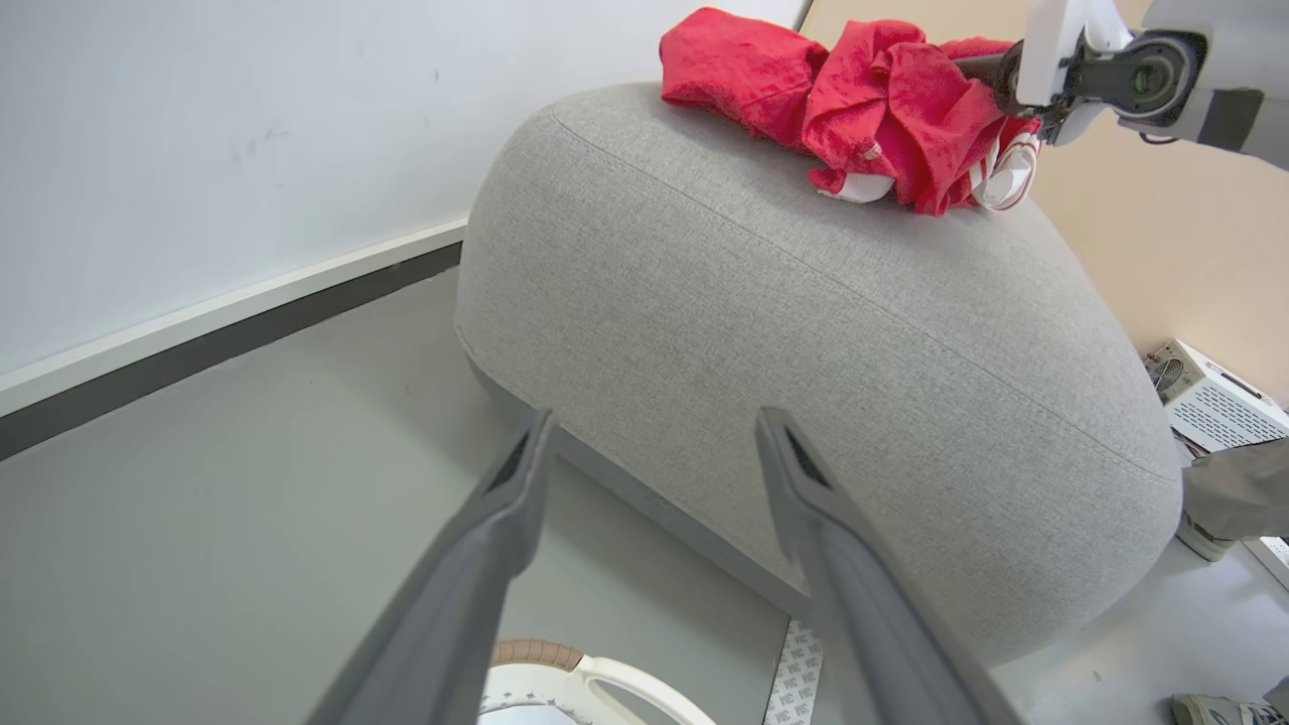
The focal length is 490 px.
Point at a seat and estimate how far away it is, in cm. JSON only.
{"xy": [806, 332], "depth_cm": 30.8}
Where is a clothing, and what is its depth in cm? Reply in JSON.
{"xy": [886, 112], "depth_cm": 30.0}
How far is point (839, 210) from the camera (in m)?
0.33
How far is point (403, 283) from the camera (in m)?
0.64
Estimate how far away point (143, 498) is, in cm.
36.8
